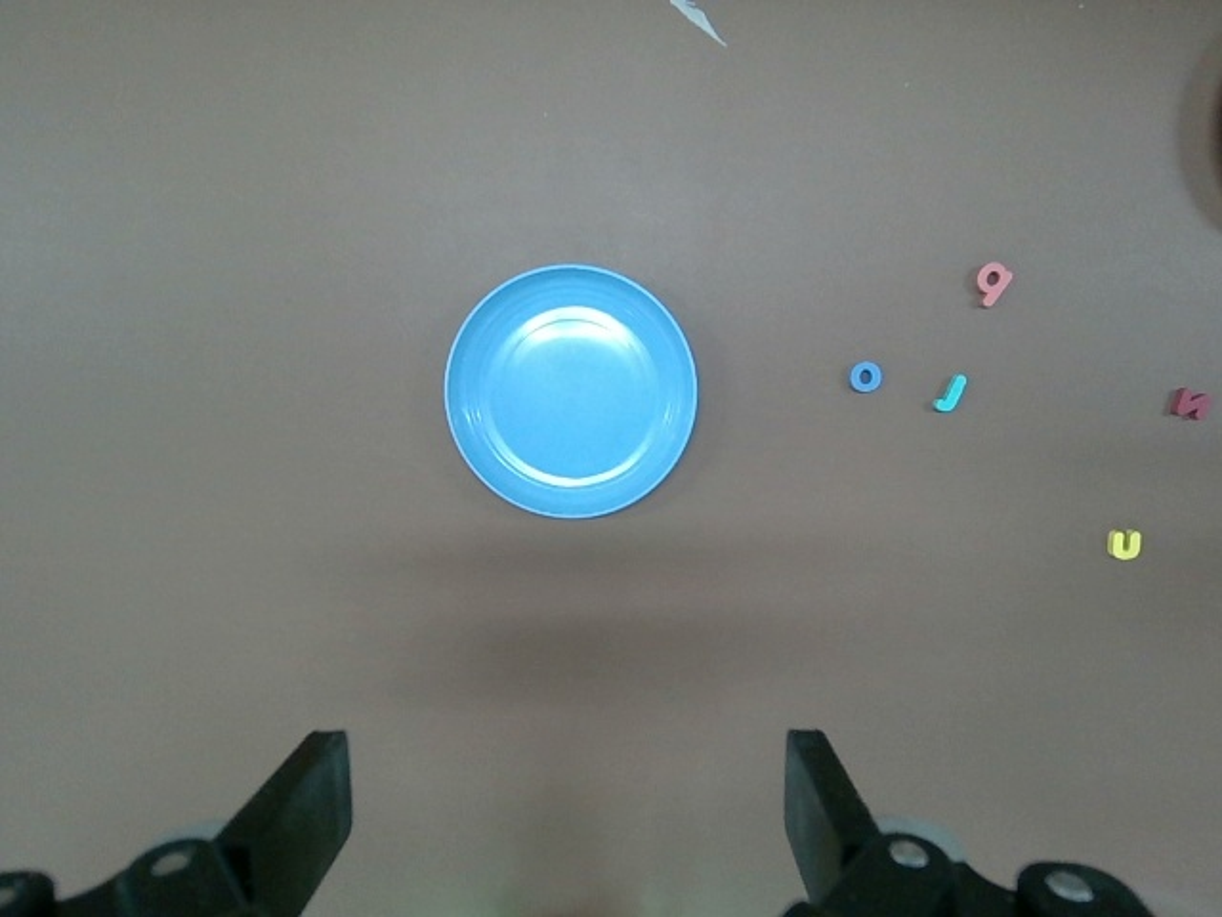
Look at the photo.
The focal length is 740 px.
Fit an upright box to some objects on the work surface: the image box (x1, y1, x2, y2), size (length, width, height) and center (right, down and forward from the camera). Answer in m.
- blue plate: [445, 266, 697, 518], [0.192, 0.191, 0.018], [-0.031, -0.052, 0.591] m

